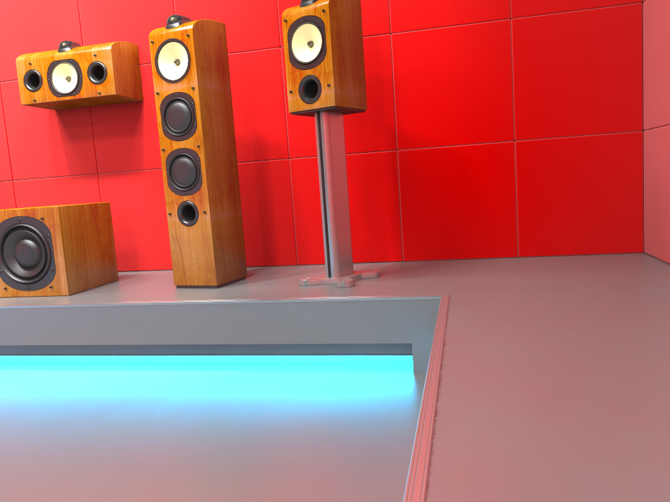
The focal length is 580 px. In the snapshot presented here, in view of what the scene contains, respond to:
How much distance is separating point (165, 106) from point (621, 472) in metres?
1.99

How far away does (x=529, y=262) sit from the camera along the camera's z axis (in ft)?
7.77

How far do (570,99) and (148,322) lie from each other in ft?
6.18

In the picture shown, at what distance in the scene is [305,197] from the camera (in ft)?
8.82

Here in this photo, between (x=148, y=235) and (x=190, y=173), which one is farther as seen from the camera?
(x=148, y=235)

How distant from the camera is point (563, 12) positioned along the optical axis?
2.36 metres

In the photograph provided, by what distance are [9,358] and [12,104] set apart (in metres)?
1.35

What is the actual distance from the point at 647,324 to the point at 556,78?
1.37 meters

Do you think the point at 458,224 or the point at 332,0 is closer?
the point at 332,0

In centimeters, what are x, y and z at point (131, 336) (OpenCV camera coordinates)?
(-73, 31, 208)

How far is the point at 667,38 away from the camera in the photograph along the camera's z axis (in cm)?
203

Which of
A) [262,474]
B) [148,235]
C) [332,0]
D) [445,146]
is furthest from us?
[148,235]

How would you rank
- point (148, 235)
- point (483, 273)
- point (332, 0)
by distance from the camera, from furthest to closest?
point (148, 235), point (483, 273), point (332, 0)

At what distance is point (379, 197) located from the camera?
103 inches

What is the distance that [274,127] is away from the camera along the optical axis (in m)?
2.68

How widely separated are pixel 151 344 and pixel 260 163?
0.97m

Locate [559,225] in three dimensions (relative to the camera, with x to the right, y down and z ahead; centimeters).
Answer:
(95, -11, 247)

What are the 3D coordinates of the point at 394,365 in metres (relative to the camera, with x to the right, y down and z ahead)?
(0.20, 0.39, 1.97)

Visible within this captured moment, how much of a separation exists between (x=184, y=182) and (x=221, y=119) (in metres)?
0.29

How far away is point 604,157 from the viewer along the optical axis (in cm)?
239

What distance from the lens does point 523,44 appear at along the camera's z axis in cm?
240

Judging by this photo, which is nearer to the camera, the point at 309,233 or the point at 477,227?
the point at 477,227

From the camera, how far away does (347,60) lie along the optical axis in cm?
209
